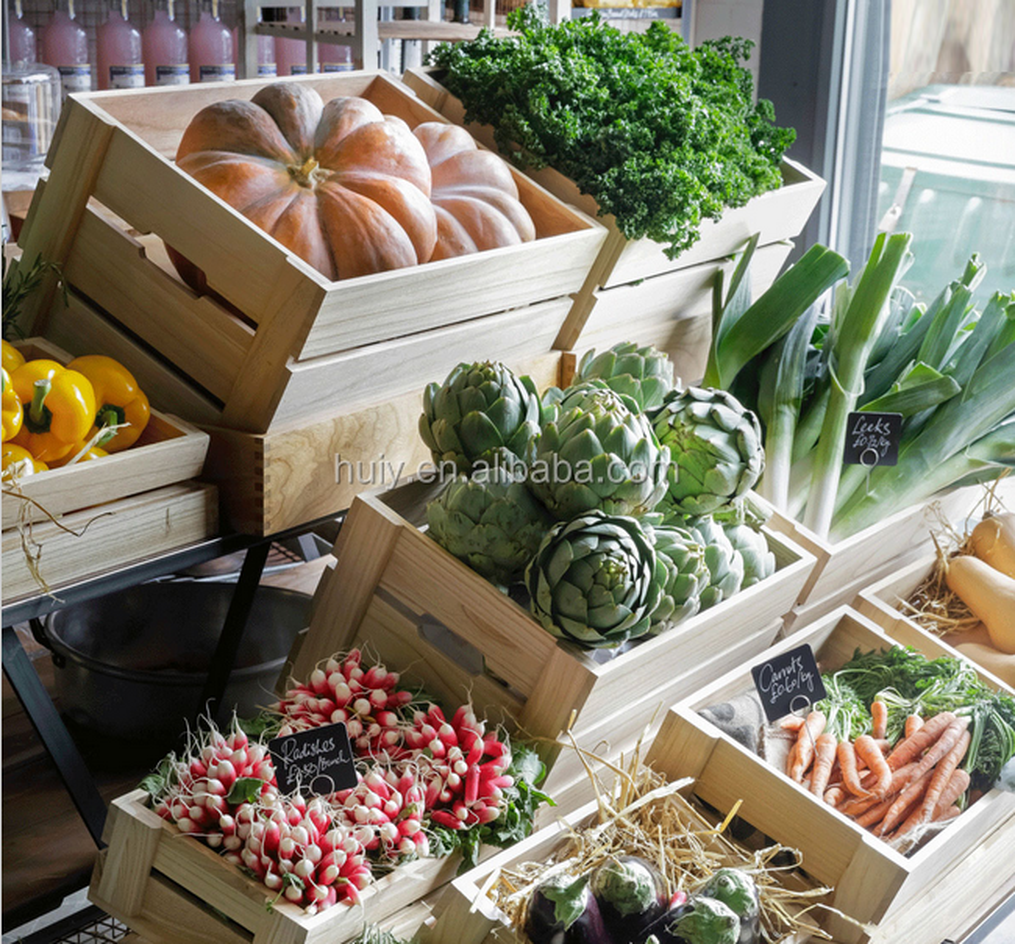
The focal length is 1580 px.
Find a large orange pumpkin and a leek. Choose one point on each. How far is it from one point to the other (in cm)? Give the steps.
Large orange pumpkin: pixel (317, 177), depth ≈ 151.9 cm
Leek: pixel (851, 371), depth ≈ 170.3 cm
Offset across the image ≈ 57.9 cm
Depth offset = 170.3 - 151.9 = 18.4 cm
Straight-line distance = sqrt(offset across the image^2 + depth offset^2) = sqrt(57.9^2 + 18.4^2) = 60.8 cm
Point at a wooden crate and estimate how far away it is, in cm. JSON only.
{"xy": [259, 278], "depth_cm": 140.6}
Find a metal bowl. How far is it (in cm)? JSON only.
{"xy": [164, 655], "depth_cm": 169.3}
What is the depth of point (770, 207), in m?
1.83
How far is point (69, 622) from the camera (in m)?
1.65
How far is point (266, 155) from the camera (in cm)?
151.2
